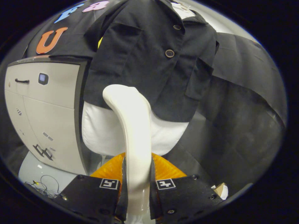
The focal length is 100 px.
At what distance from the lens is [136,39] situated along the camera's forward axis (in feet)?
0.570

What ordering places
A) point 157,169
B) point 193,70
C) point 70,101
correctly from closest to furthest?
point 157,169
point 70,101
point 193,70

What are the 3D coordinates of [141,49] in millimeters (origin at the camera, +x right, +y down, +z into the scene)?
(-16, -167, 188)

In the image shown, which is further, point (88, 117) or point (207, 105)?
point (207, 105)

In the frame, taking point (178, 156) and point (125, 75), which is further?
point (178, 156)

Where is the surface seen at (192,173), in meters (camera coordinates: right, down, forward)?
(0.435, 0.680, 0.716)

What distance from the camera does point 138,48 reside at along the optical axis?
18.7 centimetres

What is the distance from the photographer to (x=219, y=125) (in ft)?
2.070

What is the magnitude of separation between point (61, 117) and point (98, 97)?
156mm

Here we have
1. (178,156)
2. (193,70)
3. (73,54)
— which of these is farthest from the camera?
(178,156)

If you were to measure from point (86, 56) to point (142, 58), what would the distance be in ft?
0.432

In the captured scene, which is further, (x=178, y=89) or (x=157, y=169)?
(x=178, y=89)

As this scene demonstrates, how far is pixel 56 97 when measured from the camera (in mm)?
175

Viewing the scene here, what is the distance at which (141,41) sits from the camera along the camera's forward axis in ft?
0.588

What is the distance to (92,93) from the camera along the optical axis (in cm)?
19.5

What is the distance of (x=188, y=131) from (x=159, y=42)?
898mm

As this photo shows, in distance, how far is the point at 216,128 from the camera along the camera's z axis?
657mm

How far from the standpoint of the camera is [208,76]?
0.872 feet

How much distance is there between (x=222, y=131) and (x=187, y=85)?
2.005 ft

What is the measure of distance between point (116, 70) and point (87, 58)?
8.3 cm

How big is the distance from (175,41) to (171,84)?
145 millimetres

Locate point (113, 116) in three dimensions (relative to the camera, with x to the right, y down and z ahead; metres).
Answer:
(-0.083, 0.012, 0.224)

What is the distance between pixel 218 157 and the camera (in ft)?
1.825
